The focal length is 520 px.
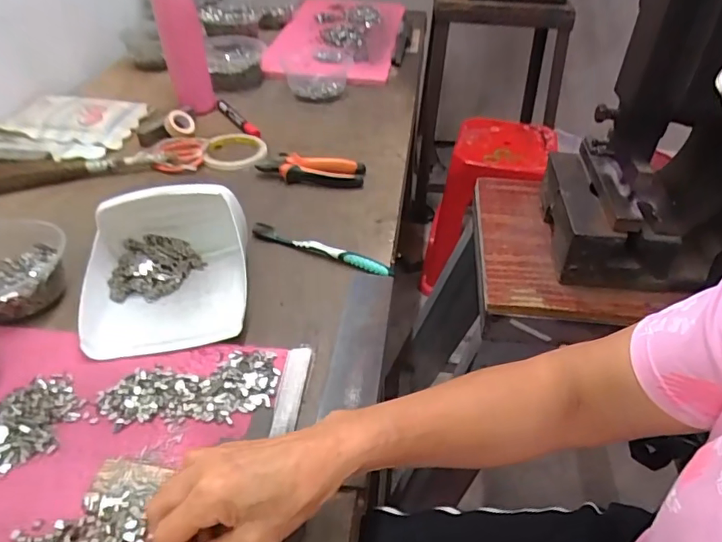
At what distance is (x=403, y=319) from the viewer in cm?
149.3

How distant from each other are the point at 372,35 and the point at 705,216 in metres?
0.92

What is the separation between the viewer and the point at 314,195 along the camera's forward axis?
28.46 inches

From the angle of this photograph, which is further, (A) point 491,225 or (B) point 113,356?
(A) point 491,225

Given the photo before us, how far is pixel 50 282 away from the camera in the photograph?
54.4 cm

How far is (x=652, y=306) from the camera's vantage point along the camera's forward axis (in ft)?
1.98

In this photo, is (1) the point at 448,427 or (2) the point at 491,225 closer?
(1) the point at 448,427

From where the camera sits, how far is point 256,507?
318 millimetres

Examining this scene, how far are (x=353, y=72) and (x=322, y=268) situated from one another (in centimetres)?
57.2

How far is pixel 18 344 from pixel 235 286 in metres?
0.20

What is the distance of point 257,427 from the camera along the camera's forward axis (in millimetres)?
439

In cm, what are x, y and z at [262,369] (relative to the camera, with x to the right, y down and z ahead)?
(-8.8, 8.9, 47.9)

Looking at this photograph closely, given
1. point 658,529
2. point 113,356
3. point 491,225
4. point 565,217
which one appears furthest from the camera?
point 491,225

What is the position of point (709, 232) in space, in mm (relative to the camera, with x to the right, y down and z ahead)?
(442, -48, 618)

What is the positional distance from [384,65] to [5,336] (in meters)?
0.85

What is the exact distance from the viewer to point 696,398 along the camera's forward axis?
1.023 ft

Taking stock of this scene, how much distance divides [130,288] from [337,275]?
0.702ft

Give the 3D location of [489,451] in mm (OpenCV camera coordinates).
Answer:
(98, 136, 384)

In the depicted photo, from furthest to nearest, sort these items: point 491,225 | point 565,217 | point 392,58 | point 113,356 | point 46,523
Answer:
point 392,58 → point 491,225 → point 565,217 → point 113,356 → point 46,523

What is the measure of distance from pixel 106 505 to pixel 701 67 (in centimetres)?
63.4

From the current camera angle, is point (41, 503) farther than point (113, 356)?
No

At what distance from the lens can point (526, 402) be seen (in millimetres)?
387

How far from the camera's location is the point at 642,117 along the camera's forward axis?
55.9 centimetres
